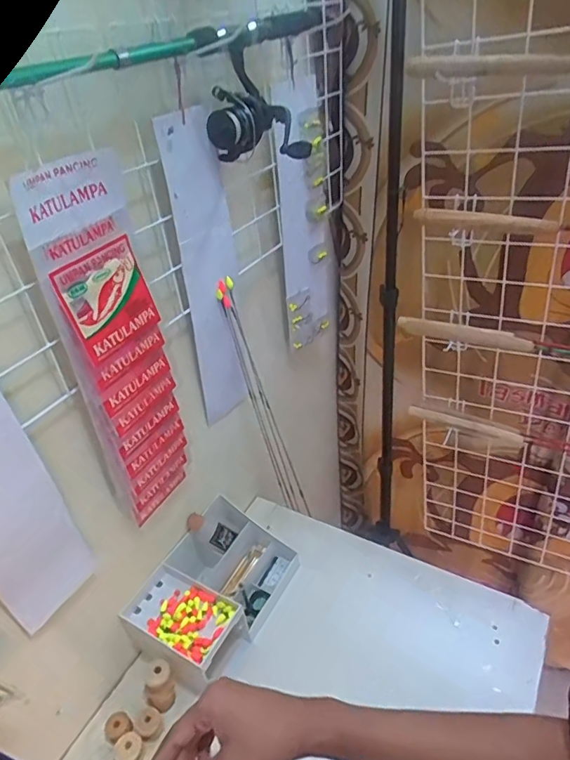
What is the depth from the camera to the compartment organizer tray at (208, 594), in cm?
74.2
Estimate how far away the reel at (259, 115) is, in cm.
57.4
